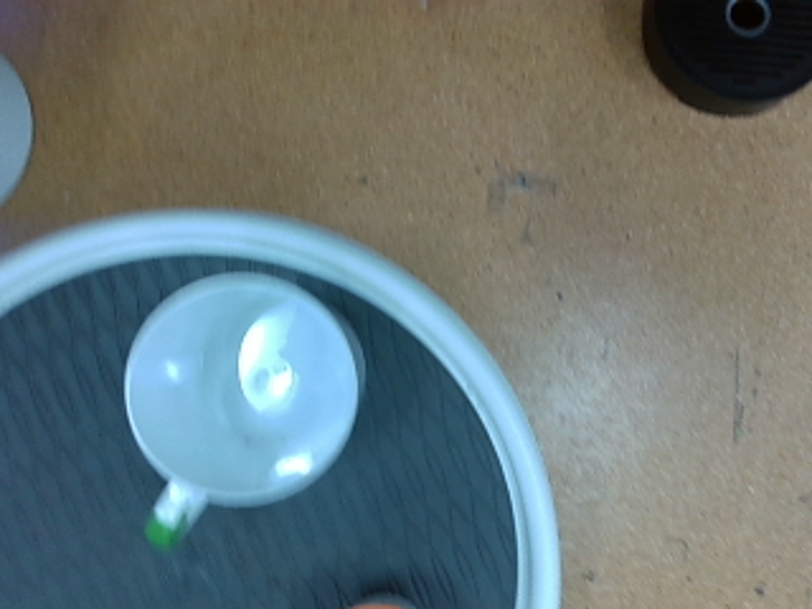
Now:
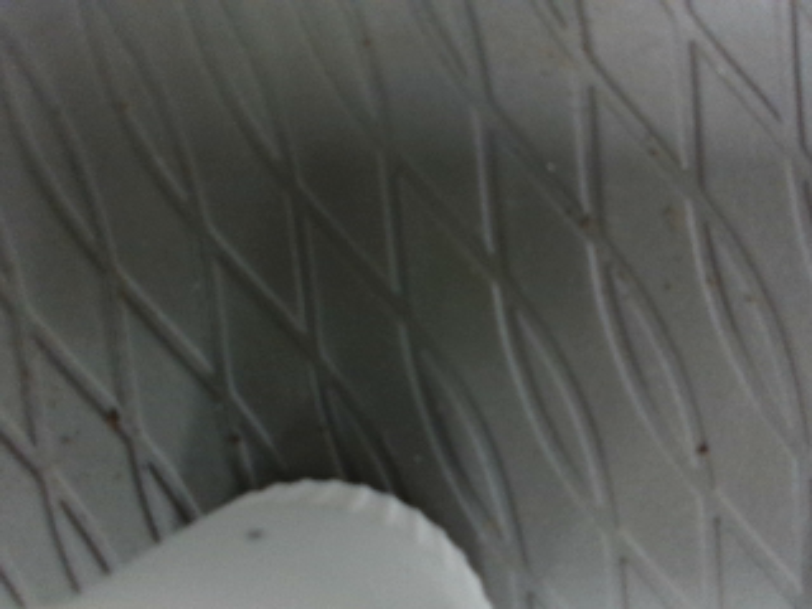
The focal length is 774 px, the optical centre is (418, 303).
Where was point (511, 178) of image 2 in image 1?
[433, 529]
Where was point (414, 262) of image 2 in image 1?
[410, 549]
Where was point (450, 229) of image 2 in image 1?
[419, 541]
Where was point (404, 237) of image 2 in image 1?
[408, 543]
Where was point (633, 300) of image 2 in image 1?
[462, 559]
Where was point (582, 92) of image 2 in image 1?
[449, 510]
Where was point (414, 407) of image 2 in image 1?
[410, 586]
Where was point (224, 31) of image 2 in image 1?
[367, 495]
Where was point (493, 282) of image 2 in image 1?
[429, 554]
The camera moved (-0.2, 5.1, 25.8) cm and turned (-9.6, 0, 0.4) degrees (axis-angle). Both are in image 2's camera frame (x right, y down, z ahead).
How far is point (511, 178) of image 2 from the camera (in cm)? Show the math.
Match in image 1: (433, 529)
Lens distortion: small
Corrected for the turn = (433, 529) rotated by (9.6, 0, -0.4) degrees = (434, 394)
Shift in y = 394 - 178 = 216 px
Pixels from centre = 394 - 303 = 91 px
Depth = (focal length × move down - pixels from centre × move ahead) / shift = (774 × 5.1 - 91 × 25.8) / 216 = (3947.4 - 2347.8) / 216 = 1599.6 / 216 = 7.4 cm
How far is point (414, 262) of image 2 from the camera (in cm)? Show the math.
Match in image 1: (410, 549)
Lens distortion: small
Corrected for the turn = (410, 549) rotated by (9.6, 0, -0.4) degrees = (412, 412)
Shift in y = 412 - 262 = 150 px
Pixels from centre = 412 - 303 = 109 px
Depth = (focal length × move down - pixels from centre × move ahead) / shift = (774 × 5.1 - 109 × 25.8) / 150 = (3947.4 - 2812.2) / 150 = 1135.2 / 150 = 7.6 cm
